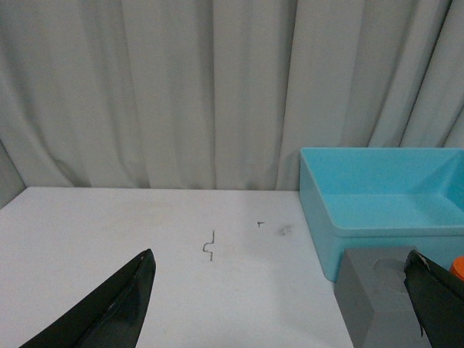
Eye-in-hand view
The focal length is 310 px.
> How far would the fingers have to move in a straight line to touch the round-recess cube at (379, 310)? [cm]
24.1 centimeters
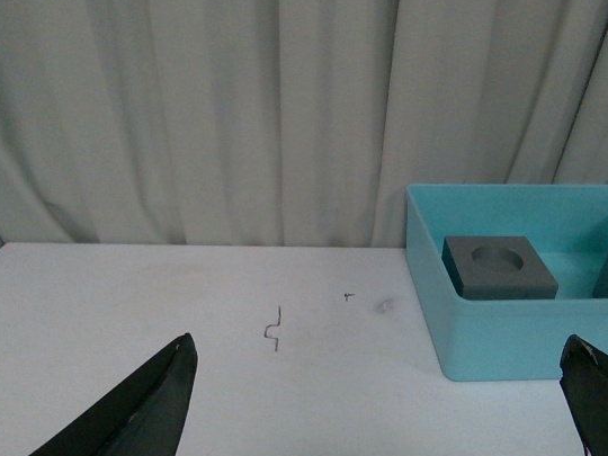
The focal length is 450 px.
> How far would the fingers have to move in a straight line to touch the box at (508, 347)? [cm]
33.6 centimeters
